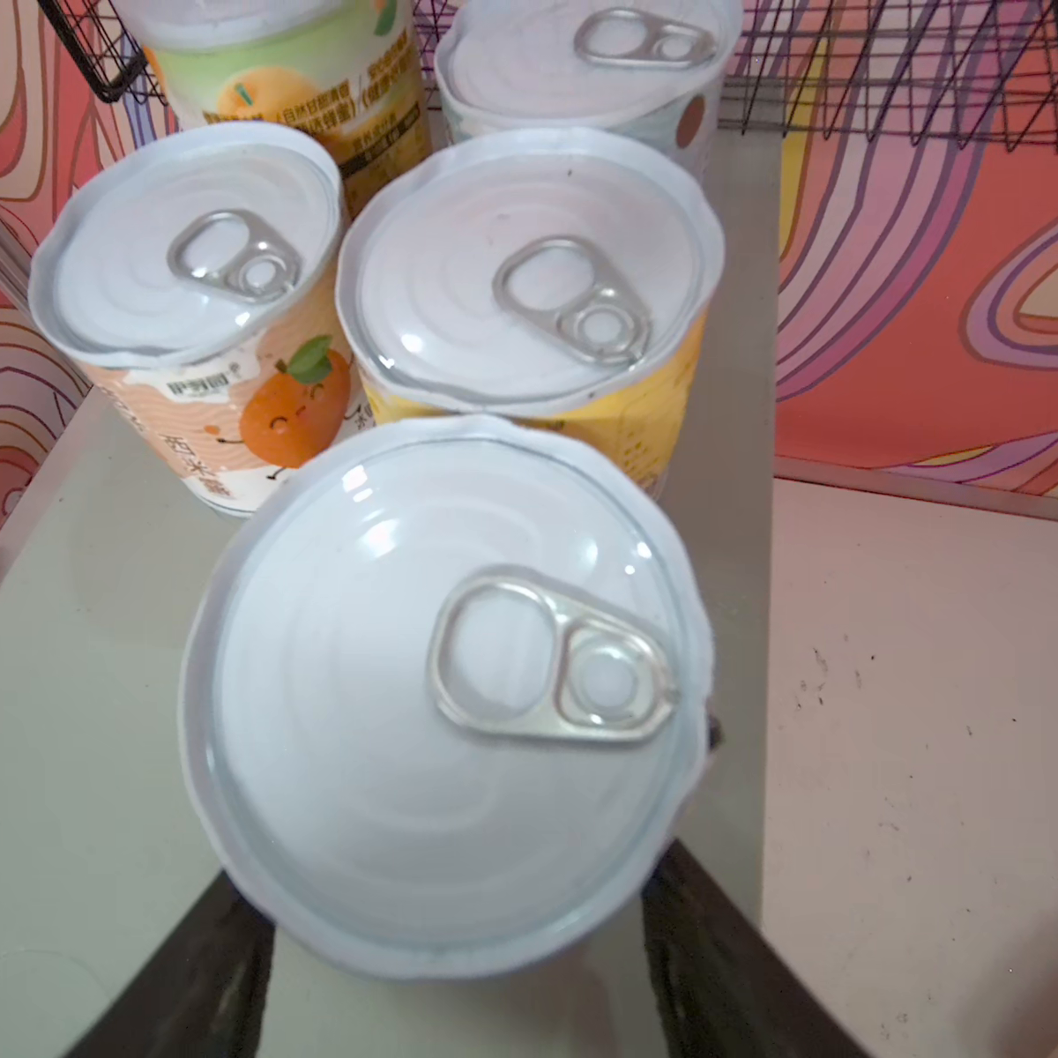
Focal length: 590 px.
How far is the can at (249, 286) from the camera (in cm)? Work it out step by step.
Physical size ≈ 6.4 cm
Opposite edges: (106, 394), (342, 217)
Apparent size = √((342 − 106)² + (394 − 217)²) = 295 px
Distance from the camera = focal length × physical size / apparent size = 590 × 6.4 / 295 = 12.8 cm
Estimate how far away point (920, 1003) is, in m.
0.37
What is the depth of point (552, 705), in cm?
7.7
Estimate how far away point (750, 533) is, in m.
0.15
